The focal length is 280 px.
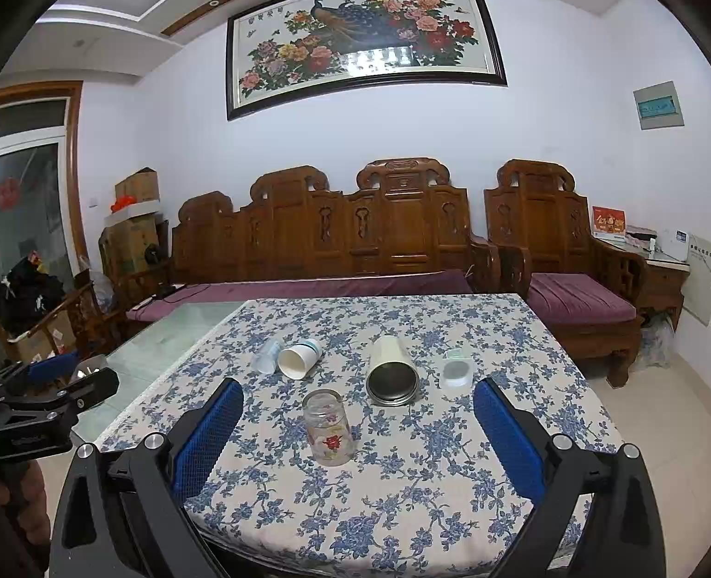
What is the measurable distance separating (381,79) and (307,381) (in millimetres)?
1662

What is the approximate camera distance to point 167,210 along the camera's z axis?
191.4 cm

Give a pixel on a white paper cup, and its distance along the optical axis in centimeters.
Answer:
[298,357], 55.0 centimeters

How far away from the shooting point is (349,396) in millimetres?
501

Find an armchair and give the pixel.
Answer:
[563, 268]

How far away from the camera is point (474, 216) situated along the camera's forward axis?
1496 mm

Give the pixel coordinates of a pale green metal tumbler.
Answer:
(391,371)

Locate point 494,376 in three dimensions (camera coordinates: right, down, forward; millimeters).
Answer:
(275, 170, 494)

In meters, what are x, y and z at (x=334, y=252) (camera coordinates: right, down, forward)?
(-0.118, -0.210, 1.632)

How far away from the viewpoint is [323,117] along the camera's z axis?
4.923 ft

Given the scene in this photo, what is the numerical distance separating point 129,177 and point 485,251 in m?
2.545

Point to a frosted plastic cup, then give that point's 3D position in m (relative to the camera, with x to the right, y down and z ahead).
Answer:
(268, 355), at (-0.187, 0.139, 0.575)

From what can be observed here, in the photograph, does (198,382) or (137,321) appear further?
(137,321)

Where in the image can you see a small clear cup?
[457,370]

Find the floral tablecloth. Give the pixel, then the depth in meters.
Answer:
[406, 490], 0.299 meters

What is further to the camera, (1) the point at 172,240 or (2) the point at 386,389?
(1) the point at 172,240

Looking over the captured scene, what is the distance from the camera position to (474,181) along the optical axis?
4.723ft

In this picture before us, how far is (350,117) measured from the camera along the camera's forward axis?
1.473 m

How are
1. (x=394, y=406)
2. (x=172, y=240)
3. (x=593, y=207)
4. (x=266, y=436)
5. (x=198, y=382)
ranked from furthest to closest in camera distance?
1. (x=172, y=240)
2. (x=593, y=207)
3. (x=198, y=382)
4. (x=394, y=406)
5. (x=266, y=436)

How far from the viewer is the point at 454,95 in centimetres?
130.5

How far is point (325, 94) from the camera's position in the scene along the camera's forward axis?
4.757 feet

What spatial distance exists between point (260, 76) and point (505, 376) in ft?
6.890

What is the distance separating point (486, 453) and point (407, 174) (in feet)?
4.785
